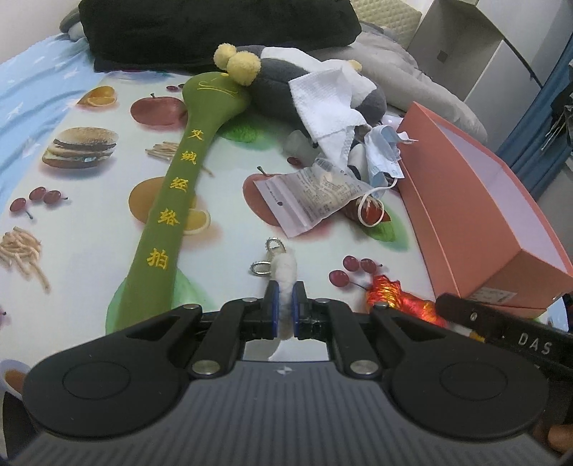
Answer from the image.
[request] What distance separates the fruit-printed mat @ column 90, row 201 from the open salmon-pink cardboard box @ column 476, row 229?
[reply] 0.385 m
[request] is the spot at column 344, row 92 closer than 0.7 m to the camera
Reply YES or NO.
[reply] YES
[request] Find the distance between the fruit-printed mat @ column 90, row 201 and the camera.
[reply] 0.198 m
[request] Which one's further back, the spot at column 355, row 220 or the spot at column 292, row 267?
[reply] the spot at column 355, row 220
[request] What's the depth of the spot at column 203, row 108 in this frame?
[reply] 0.289 m
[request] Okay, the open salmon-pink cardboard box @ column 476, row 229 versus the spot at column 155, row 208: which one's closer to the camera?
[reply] the spot at column 155, row 208
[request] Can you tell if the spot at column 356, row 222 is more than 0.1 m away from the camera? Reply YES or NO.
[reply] YES
